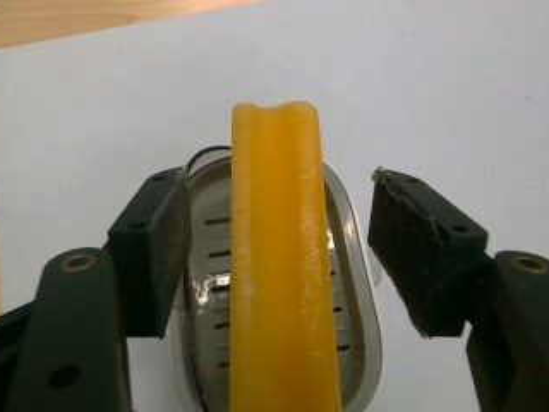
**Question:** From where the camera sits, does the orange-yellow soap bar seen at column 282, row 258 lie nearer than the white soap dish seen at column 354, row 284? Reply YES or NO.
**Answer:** YES

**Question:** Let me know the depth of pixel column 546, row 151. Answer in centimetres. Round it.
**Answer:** Roughly 26 cm from the viewpoint.

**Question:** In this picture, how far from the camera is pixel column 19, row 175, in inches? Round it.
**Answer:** Maybe 8 in.

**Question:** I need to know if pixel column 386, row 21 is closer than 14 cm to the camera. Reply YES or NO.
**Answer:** NO

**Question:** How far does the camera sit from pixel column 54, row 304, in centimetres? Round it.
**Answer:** Its depth is about 6 cm.

